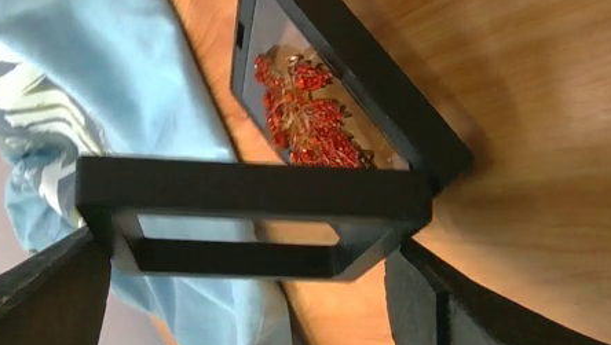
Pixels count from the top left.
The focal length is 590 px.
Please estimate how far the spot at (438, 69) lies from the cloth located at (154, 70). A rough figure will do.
My estimate is 0.15 m.
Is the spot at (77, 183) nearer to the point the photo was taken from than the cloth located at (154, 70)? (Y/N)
Y
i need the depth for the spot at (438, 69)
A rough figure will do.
0.13 m, roughly.
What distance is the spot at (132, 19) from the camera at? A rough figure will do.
Maybe 0.22 m.
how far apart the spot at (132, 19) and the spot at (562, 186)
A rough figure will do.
Estimated: 0.17 m.
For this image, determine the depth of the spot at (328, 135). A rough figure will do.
That's 0.13 m.
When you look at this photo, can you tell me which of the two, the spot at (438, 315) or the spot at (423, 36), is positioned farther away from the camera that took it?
The spot at (423, 36), by depth.
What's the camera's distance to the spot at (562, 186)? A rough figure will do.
It's 0.12 m away.
